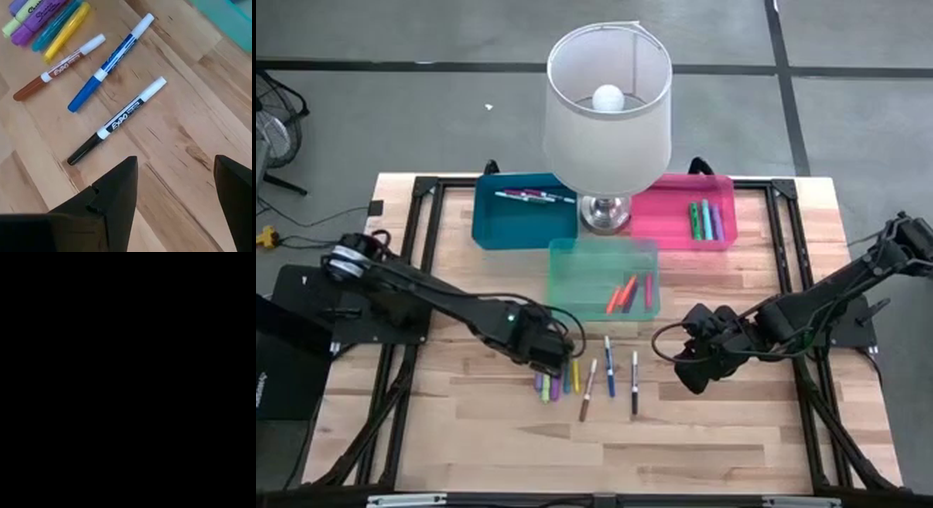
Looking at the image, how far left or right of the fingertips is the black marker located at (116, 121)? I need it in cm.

5.2 to the left

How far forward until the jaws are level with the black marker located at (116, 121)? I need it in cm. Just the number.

12.5

